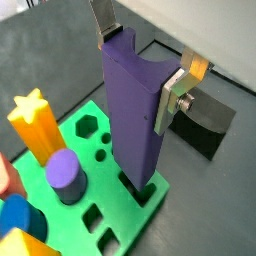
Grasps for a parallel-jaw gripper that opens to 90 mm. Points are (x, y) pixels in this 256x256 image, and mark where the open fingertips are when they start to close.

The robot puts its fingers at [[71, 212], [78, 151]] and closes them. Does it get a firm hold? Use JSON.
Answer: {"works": true}

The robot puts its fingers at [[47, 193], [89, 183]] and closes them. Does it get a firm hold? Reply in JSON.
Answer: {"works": true}

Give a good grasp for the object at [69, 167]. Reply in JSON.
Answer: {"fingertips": [[49, 199], [87, 161]]}

